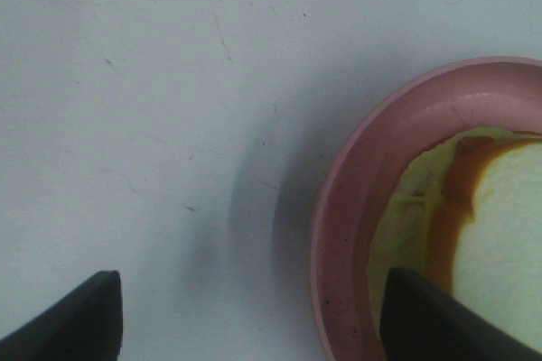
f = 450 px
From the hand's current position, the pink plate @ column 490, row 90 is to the right.
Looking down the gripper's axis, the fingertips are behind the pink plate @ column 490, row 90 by 13.7cm.
